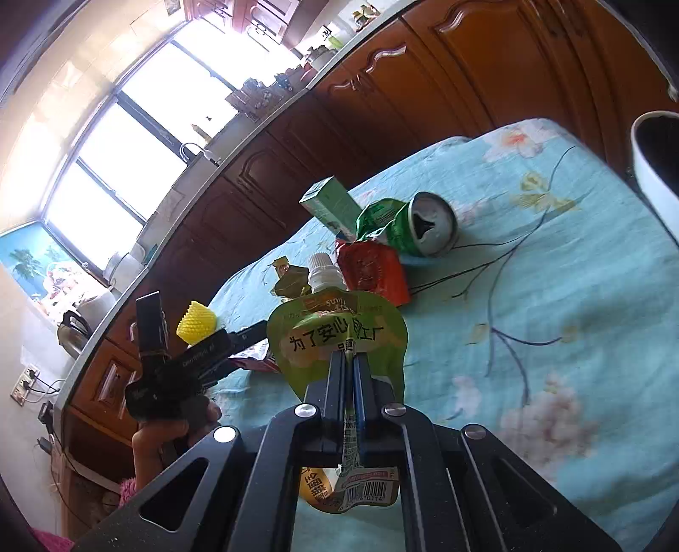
Give the pixel coordinates of the green pouch.
(335,331)
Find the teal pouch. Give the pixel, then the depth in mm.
I can't tell, because I don't see any teal pouch.
